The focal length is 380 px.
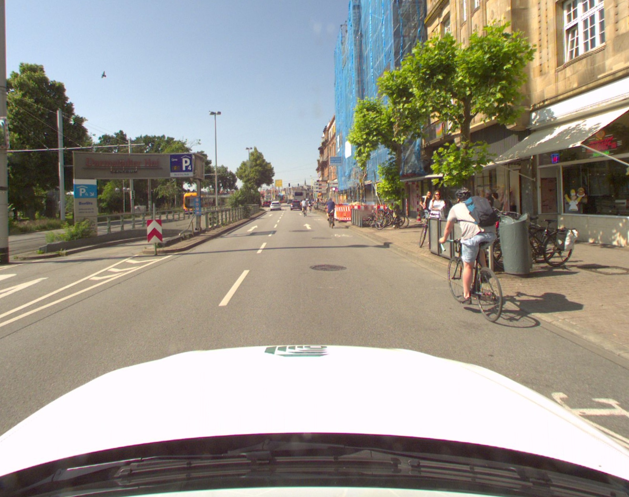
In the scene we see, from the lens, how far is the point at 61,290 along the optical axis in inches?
288

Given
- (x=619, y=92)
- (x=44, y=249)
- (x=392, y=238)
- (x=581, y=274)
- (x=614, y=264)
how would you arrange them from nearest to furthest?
(x=581, y=274) < (x=614, y=264) < (x=619, y=92) < (x=392, y=238) < (x=44, y=249)

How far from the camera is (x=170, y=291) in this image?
6.91 m

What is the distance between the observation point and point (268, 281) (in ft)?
24.3

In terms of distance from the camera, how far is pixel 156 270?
9176mm

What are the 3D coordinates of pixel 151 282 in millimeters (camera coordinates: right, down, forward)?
(-3357, 660, 7699)

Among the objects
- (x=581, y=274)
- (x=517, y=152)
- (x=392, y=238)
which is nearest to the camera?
(x=581, y=274)

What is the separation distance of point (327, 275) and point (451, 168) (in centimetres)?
612

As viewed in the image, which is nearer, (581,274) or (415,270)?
(581,274)

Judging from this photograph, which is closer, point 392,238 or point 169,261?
point 169,261

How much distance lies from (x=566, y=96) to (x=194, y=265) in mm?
11618

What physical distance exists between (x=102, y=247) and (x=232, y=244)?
20.4 feet

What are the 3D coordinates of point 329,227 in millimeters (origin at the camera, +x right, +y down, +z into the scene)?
(712, -1219, 21975)

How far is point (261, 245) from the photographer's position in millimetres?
13469

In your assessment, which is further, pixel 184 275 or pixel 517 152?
pixel 517 152

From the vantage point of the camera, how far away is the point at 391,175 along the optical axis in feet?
61.5

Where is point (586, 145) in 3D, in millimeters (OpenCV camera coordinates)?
(7770, -2956, 11270)

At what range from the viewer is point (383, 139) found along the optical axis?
17654 millimetres

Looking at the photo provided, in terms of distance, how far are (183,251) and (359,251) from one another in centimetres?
605

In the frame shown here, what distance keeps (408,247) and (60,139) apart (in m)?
32.8

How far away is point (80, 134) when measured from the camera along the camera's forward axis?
35635mm

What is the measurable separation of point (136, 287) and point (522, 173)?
40.4 ft

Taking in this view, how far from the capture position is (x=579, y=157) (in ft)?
44.2
